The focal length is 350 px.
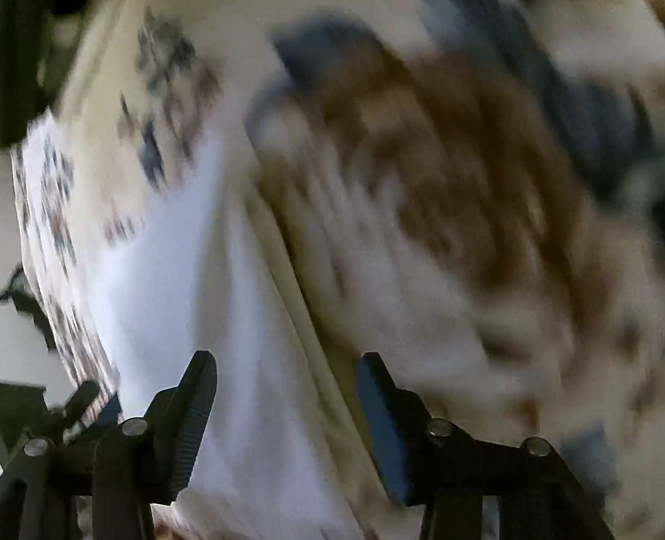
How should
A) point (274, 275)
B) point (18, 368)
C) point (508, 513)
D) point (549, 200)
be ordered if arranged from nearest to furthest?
point (508, 513) < point (549, 200) < point (274, 275) < point (18, 368)

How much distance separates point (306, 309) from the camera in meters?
0.194

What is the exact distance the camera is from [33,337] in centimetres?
120.1

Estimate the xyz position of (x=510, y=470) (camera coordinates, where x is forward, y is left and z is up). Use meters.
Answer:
(0.066, -0.045, -0.048)

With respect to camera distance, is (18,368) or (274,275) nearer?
(274,275)

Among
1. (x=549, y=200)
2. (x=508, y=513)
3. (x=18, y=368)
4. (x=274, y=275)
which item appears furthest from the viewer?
(x=18, y=368)

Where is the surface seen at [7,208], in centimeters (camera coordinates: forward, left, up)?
(119.9, 167.3, 33.2)

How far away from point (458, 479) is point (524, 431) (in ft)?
0.355

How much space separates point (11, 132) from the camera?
23.1 centimetres

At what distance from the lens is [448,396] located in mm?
162

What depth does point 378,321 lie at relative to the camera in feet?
0.576

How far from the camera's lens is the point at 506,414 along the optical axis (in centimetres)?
14.7

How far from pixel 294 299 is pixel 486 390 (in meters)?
0.113

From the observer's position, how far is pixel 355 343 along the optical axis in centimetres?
18.4

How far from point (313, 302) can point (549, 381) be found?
0.434 feet

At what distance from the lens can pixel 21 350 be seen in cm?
113.3

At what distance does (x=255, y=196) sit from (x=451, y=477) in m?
0.168

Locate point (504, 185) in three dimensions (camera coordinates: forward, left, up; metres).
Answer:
(0.125, -0.070, 0.033)

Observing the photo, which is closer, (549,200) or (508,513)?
(508,513)

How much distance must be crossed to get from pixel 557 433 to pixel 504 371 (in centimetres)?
4.9

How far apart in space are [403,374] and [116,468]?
0.144 m

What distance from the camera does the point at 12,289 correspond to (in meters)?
1.010
